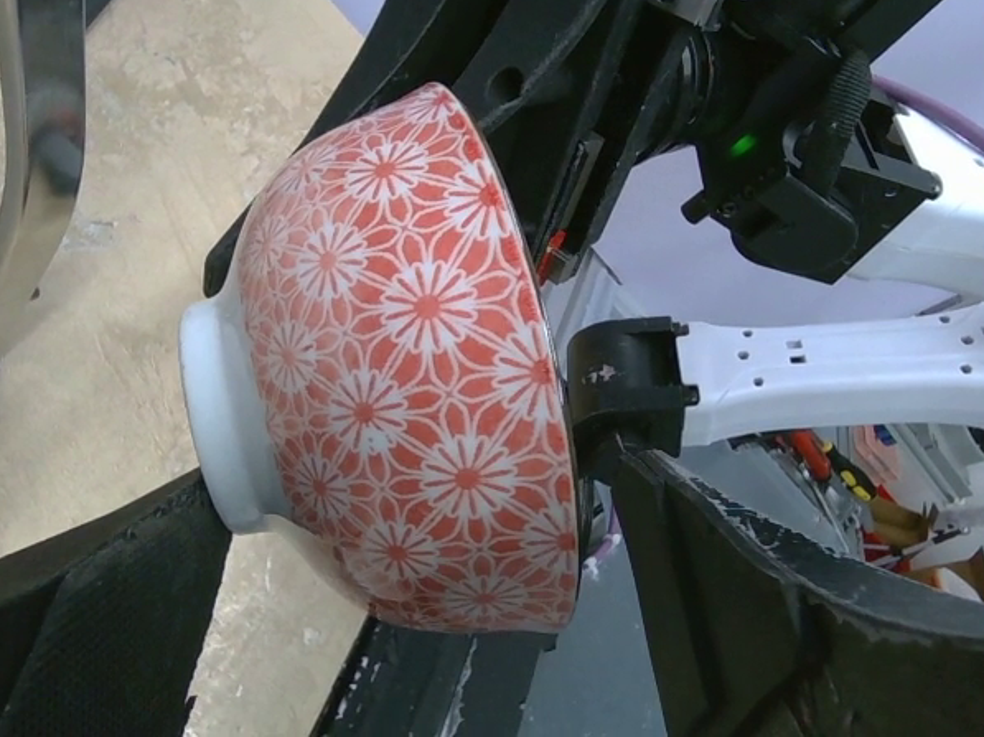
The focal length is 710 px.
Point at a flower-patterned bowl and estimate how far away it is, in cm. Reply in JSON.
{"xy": [373, 381], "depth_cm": 10.1}
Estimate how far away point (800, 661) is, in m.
0.074
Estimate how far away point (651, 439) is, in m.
0.414
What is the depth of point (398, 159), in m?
0.111
